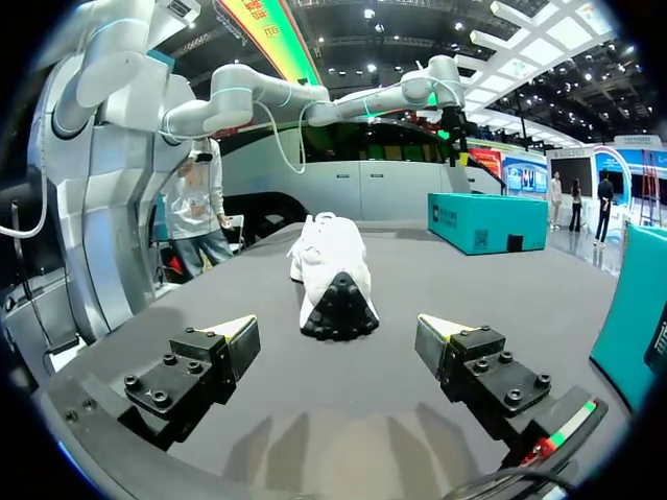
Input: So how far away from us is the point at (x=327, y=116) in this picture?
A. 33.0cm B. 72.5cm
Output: B
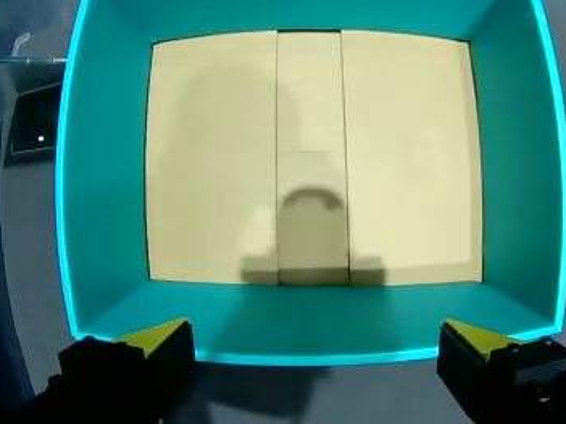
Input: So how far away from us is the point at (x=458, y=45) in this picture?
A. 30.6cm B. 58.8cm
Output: A
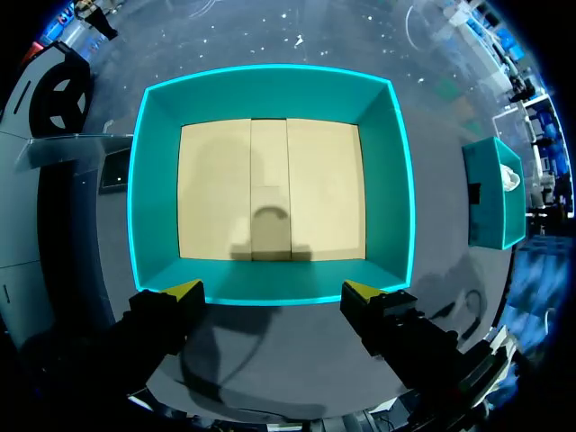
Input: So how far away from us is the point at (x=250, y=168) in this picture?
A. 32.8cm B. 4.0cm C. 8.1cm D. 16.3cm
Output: A
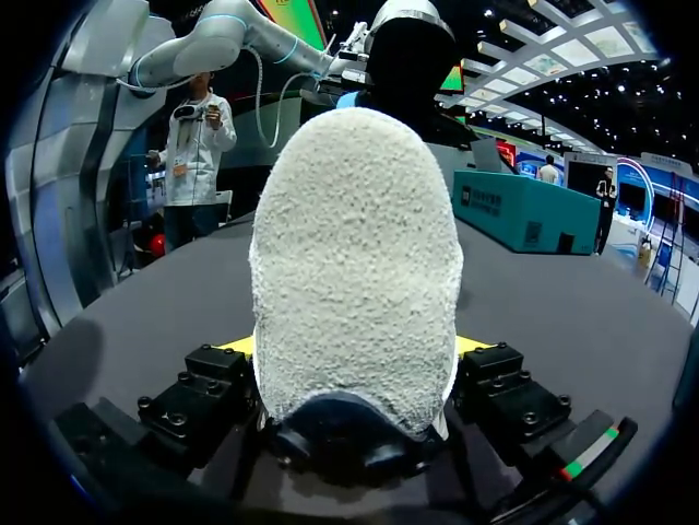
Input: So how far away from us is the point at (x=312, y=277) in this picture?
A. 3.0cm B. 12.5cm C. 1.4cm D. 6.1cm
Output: D
